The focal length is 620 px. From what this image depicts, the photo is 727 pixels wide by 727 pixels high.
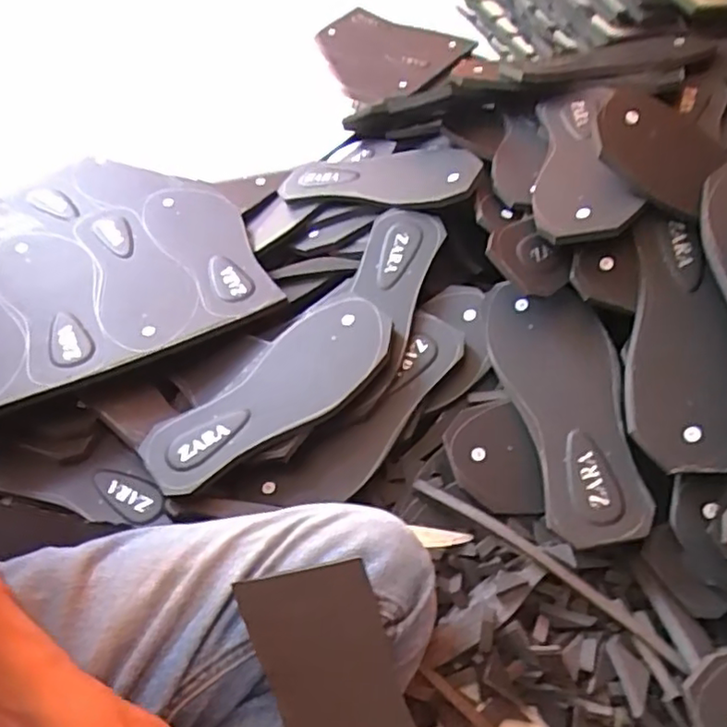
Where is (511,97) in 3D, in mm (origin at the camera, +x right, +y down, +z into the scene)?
(169, -304, 712)

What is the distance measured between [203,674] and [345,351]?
0.962 feet

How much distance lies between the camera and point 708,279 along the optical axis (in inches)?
20.57

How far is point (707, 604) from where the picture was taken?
484 mm

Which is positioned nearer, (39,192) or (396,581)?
(396,581)

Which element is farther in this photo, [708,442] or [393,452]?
[393,452]

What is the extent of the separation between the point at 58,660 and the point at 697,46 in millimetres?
837

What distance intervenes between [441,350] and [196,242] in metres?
0.320

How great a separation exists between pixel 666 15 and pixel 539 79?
35.3 centimetres

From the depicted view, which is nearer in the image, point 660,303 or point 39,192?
point 660,303

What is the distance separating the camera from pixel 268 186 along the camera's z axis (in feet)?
2.593

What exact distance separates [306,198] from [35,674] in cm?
56.0

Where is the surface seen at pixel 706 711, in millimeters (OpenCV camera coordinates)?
(227, 231, 417)

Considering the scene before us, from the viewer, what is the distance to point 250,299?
0.632 metres

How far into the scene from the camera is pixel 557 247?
1.818 ft

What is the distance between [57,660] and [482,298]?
455 millimetres

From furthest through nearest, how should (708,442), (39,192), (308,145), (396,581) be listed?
(308,145)
(39,192)
(708,442)
(396,581)

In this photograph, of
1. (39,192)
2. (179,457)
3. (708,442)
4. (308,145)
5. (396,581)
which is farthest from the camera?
(308,145)

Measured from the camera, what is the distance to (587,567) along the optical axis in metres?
0.522

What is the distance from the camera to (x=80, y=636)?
376mm

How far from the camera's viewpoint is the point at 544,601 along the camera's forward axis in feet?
1.660

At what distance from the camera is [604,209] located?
1.794 feet

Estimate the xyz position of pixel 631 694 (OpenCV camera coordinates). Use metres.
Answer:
(0.198, 0.245, 0.464)
